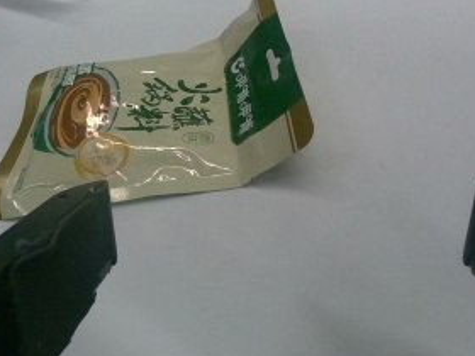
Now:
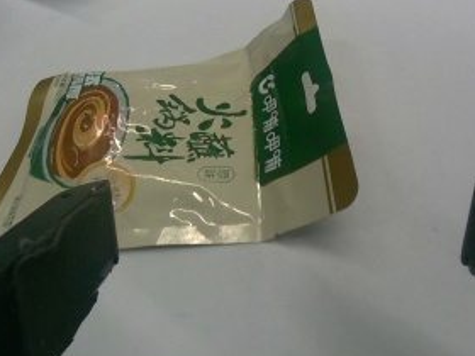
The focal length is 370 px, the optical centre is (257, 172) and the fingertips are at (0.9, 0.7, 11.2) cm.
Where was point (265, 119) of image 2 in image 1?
[238, 93]
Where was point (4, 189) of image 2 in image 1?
[10, 164]
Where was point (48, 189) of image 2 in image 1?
[52, 159]
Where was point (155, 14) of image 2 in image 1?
[136, 17]
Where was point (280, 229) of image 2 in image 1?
[254, 174]
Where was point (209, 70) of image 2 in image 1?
[187, 57]
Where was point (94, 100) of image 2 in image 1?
[87, 85]
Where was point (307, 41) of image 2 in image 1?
[269, 24]
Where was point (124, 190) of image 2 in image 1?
[119, 155]
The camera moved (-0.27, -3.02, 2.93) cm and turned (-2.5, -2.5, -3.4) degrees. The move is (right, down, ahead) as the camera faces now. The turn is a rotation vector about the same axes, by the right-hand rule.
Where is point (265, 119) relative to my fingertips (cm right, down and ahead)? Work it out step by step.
In image 1: (238, 93)
Lens distortion: small
With the camera's turn undone = (238, 93) rotated by (2.5, 2.5, 3.4) degrees = (259, 76)
Shift in y = 76 - 119 = -43 px
Pixels from centre = 76 - 172 = -96 px
Depth = (focal length * move down - pixels from centre * move ahead) / shift = (370 * (-3.02) - (-96) * 2.93) / (-43) = (-1117.4 - (-281.28)) / (-43) = -836.12 / (-43) = 19.4 cm
Right of the camera = (x - centre x) * depth / focal length = (265 - 257) * 19.4 / 370 = 0.4 cm
Down from the camera = (y - centre y) * depth / focal length = (119 - 172) * 19.4 / 370 = -2.8 cm
From the fingertips = (right, down, depth) - fingertips = (0.4, -2.8, 19.4) - (0.9, 0.7, 11.2) = (-0.5, -3.5, 8.2) cm
Is that point where the fingertips would close? no
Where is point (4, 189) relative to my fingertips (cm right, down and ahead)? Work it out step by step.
In image 1: (10, 164)
Lens distortion: small
With the camera's turn undone = (10, 164) rotated by (2.5, 2.5, 3.4) degrees = (33, 134)
Shift in y = 134 - 189 = -55 px
Pixels from centre = 134 - 172 = -38 px
Depth = (focal length * move down - pixels from centre * move ahead) / shift = (370 * (-3.02) - (-38) * 2.93) / (-55) = (-1117.4 - (-111.34)) / (-55) = -1006.06 / (-55) = 18.3 cm
Right of the camera = (x - centre x) * depth / focal length = (4 - 257) * 18.3 / 370 = -12.5 cm
Down from the camera = (y - centre y) * depth / focal length = (189 - 172) * 18.3 / 370 = 0.8 cm
From the fingertips = (right, down, depth) - fingertips = (-12.5, 0.8, 18.3) - (0.9, 0.7, 11.2) = (-13.4, 0.1, 7.1) cm
Is that point where the fingertips would close? no
